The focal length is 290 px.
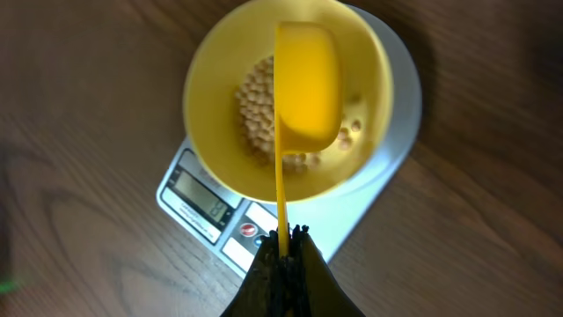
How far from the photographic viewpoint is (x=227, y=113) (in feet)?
0.66

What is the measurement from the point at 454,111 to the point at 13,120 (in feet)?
1.47

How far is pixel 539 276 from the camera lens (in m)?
0.19

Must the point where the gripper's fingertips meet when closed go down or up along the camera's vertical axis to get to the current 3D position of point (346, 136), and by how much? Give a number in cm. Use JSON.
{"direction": "up", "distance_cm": 4.8}

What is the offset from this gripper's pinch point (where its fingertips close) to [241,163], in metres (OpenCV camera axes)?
(-0.024, -0.031, 0.094)

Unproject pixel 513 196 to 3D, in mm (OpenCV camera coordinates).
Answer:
(165, 28, 199)

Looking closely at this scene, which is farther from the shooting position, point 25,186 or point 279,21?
point 25,186

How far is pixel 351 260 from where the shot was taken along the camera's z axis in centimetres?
22.4

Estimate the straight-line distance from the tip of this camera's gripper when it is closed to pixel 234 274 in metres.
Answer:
0.17

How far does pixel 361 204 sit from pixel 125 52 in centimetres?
27.1

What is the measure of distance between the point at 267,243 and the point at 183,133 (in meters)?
0.20

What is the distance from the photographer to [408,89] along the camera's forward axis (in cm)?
18.4

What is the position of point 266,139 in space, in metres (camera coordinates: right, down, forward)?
(-0.009, -0.013, 0.208)

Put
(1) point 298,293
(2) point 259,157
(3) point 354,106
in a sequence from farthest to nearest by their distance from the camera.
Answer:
(2) point 259,157 > (3) point 354,106 > (1) point 298,293

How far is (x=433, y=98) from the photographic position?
21.5cm

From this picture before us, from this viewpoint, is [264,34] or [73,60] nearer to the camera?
[264,34]

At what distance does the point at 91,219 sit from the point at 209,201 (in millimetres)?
146

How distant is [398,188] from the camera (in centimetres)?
21.8

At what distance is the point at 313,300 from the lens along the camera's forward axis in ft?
0.19

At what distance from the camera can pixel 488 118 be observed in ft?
0.67

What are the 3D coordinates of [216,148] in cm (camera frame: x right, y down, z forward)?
(-4.0, -0.6, 18.3)

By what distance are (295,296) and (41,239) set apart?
1.176 feet

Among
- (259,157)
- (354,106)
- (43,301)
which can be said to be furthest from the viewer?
(43,301)

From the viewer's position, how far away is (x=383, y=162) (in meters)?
0.19

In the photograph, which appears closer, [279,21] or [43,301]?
[279,21]

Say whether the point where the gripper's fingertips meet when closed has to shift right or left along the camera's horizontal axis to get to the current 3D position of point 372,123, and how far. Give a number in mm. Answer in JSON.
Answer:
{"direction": "right", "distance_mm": 53}

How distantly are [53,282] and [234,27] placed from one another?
0.32m
